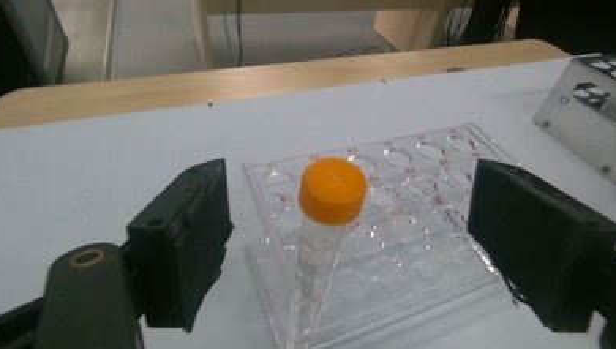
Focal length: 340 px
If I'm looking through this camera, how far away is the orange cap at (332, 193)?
About 0.3 feet.
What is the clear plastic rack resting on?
It is resting on the white tabletop.
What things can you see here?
There is a capped clear tube, a clear plastic rack with round holes, part of a metal rack, and a white tabletop with a wooden edge.
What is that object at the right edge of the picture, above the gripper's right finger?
It is a silver metal rack with round holes in its top, only partly in view.
